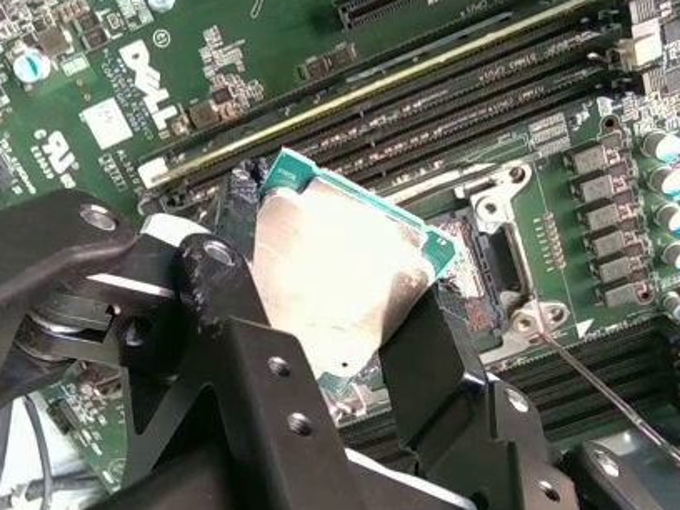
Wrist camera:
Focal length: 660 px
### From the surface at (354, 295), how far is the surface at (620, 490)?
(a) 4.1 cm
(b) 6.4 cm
(b) 6.4 cm

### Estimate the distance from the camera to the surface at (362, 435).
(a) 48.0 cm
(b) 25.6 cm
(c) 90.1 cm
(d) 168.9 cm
(b) 25.6 cm

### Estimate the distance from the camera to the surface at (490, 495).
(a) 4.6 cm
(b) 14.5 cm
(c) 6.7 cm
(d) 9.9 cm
(d) 9.9 cm

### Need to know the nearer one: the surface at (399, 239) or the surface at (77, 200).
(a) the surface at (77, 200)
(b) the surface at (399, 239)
(a) the surface at (77, 200)

